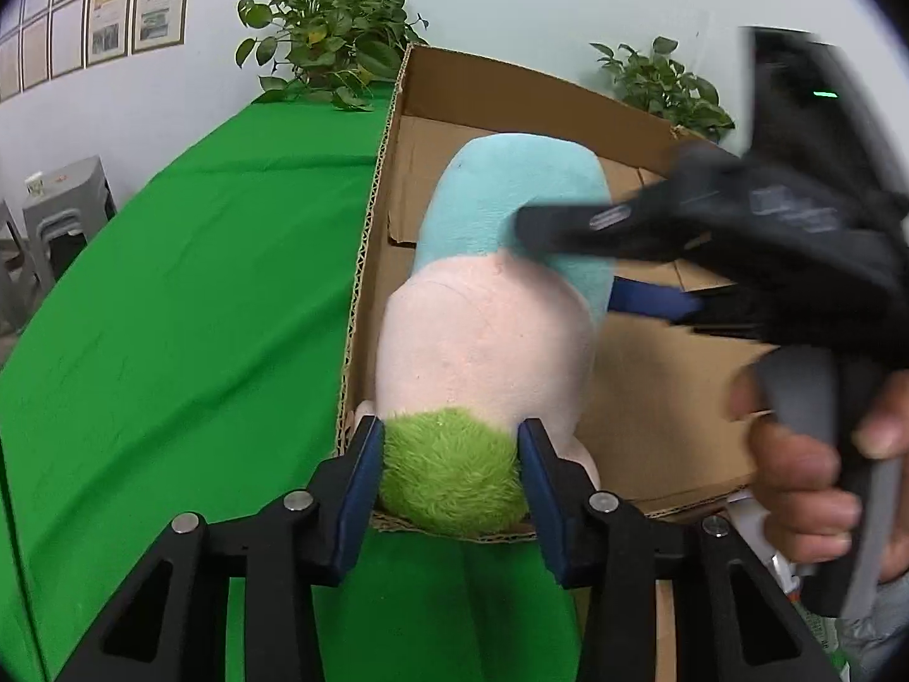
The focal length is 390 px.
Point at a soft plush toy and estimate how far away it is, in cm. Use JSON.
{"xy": [490, 333], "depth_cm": 12.2}
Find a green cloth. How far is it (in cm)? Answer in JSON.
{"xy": [174, 376], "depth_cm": 19.4}
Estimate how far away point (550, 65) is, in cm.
97.1
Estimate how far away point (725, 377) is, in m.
0.256
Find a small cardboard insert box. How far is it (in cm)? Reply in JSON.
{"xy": [662, 444], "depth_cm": 20.8}
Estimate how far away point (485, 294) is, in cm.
12.6
